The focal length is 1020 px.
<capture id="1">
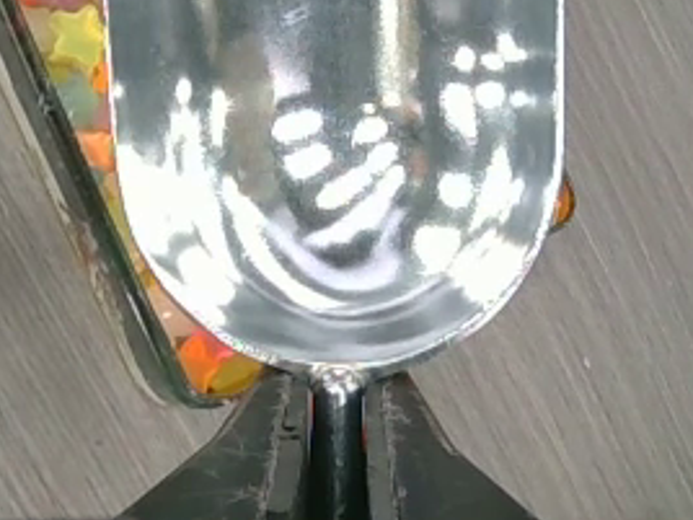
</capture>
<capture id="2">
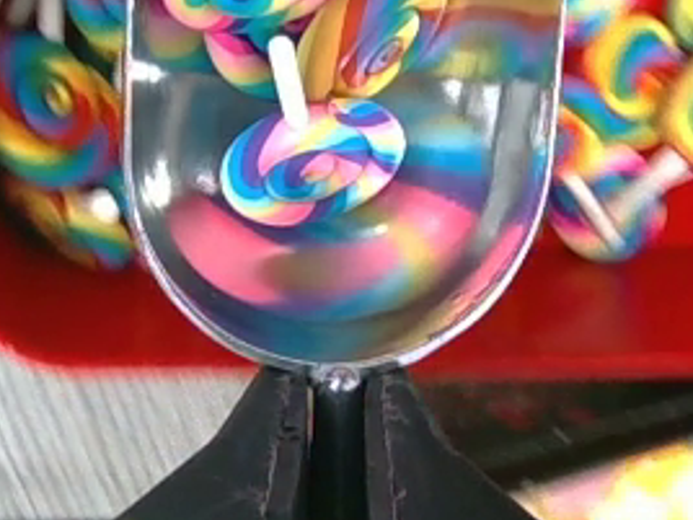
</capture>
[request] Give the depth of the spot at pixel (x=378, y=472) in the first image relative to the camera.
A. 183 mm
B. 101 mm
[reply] B
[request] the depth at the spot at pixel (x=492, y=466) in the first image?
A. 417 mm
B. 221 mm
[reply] A
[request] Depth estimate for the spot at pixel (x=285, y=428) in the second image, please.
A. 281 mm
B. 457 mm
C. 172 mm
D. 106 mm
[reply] D
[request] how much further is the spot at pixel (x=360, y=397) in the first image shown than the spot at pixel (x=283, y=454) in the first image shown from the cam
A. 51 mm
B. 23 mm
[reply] B
